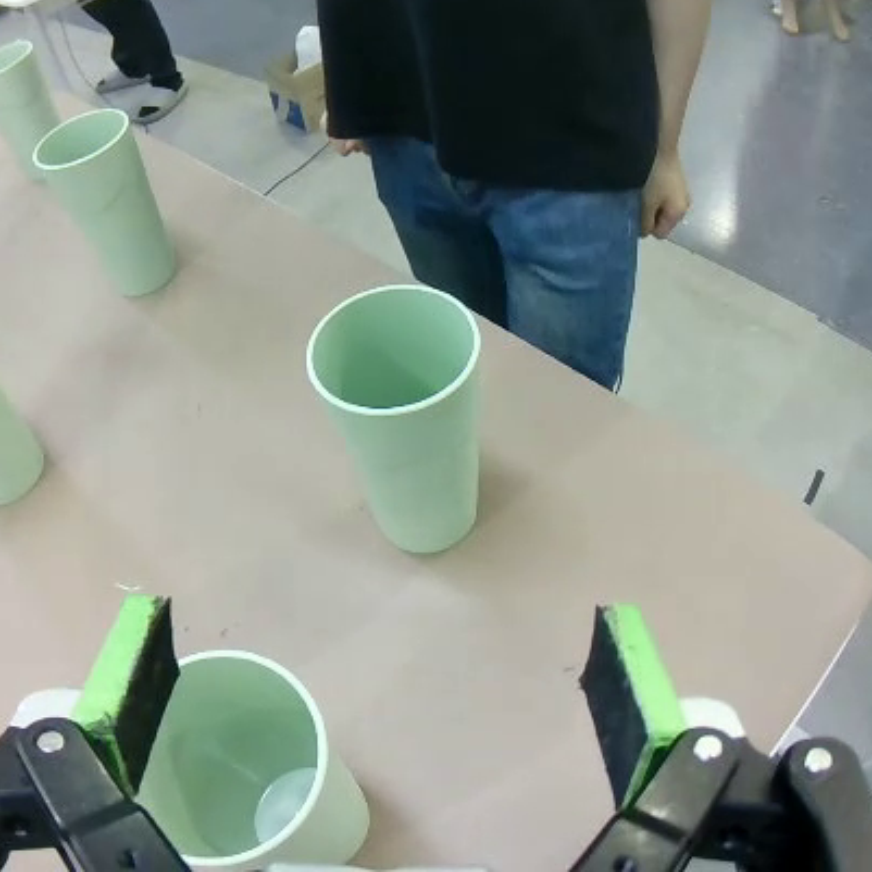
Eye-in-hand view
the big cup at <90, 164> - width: 2.9 inches.
